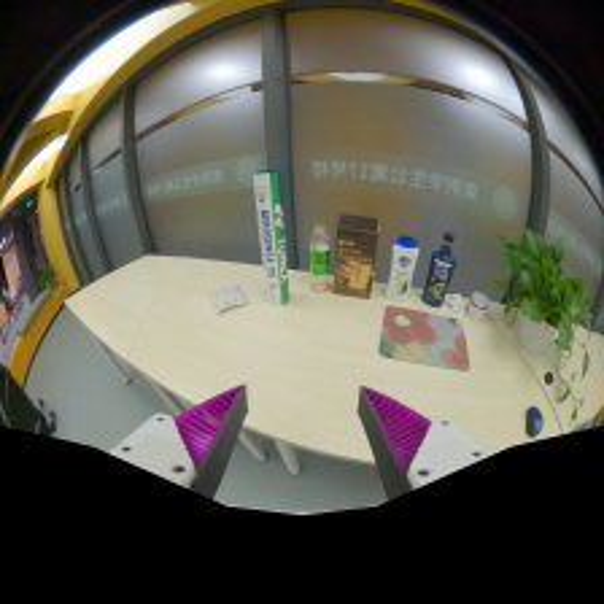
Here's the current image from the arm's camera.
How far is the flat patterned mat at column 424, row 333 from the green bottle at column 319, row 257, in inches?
roughly 14.6in
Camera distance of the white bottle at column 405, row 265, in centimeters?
roughly 62.9cm
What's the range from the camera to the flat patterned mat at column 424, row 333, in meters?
roughly 0.580m
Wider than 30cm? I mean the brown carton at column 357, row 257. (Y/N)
N
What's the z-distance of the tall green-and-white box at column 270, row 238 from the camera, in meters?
roughly 0.582m
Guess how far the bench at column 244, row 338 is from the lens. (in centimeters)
roughly 60.3cm
